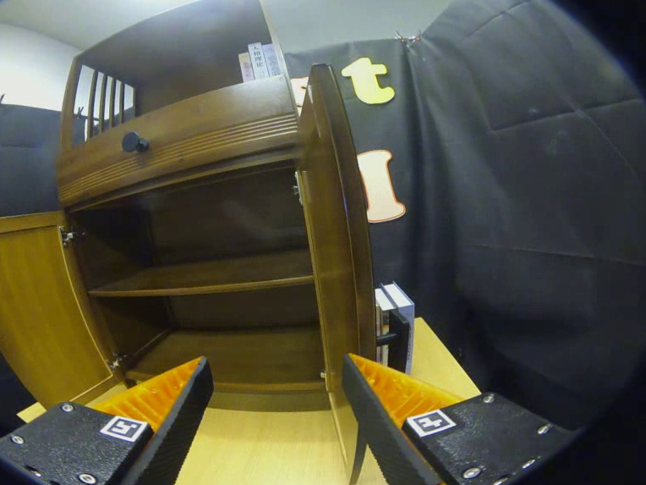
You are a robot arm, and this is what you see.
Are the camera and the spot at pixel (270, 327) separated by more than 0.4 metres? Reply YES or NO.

YES

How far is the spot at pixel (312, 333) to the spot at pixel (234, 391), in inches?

11.3 inches

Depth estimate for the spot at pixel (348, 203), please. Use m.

0.133 metres

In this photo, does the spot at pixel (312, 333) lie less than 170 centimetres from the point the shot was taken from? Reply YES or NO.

YES

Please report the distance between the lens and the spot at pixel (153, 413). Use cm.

7.1 centimetres

